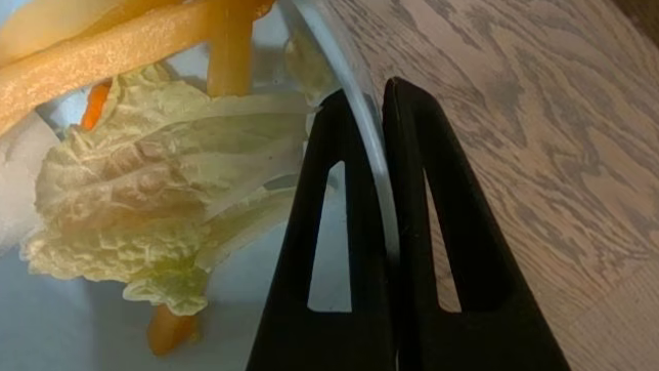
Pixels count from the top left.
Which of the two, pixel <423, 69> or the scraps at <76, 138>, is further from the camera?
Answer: Pixel <423, 69>.
